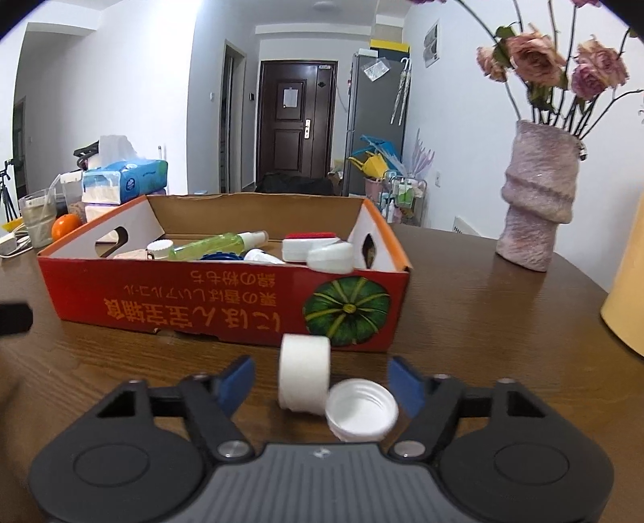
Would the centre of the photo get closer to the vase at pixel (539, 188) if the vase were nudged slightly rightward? no
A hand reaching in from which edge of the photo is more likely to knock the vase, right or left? right
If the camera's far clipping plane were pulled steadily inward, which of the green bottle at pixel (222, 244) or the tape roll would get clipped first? the green bottle
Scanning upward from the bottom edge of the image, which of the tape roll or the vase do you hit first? the tape roll
